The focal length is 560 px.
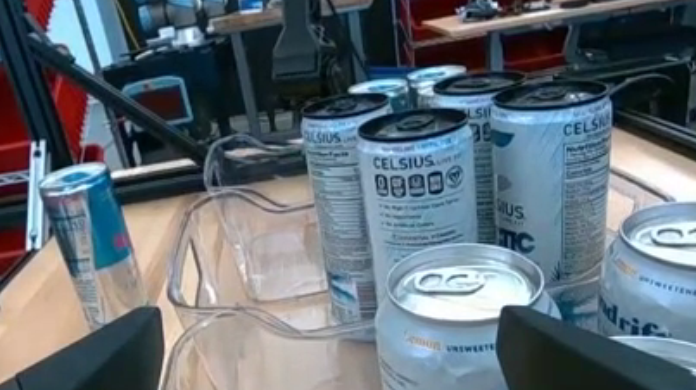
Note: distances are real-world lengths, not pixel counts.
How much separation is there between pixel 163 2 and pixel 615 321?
3030 millimetres

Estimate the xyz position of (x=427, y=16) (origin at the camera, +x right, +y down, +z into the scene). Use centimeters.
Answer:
(41.1, -95.3, 313.3)

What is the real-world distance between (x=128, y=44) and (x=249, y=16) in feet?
3.166

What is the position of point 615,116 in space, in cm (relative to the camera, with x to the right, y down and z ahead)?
(34.4, -10.1, 78.2)

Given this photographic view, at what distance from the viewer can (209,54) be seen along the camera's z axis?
2.666 meters

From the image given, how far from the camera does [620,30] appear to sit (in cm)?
281.0

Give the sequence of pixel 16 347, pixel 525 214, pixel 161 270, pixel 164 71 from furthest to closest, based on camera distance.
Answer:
pixel 164 71, pixel 161 270, pixel 16 347, pixel 525 214

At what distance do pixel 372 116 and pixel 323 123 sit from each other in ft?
0.092

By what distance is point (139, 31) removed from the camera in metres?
3.054

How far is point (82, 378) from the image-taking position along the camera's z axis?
6.8 centimetres

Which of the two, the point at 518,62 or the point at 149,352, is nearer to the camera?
the point at 149,352

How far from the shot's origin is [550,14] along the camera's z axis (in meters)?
2.510

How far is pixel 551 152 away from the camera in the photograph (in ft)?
0.943

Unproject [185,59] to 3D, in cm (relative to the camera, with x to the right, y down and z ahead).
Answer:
(-79.5, -66.0, 269.1)

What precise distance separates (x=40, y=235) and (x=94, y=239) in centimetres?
31.8

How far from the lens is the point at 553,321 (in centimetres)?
10.0

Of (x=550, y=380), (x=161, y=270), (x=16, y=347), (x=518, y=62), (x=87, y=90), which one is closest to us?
(x=550, y=380)

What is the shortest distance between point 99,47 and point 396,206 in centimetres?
314.8

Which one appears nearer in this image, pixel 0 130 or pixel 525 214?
pixel 525 214

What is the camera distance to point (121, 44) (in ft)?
10.079

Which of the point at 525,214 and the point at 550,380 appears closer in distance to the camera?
the point at 550,380

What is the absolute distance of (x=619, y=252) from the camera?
22.4cm

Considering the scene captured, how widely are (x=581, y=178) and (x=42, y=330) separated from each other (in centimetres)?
43.5
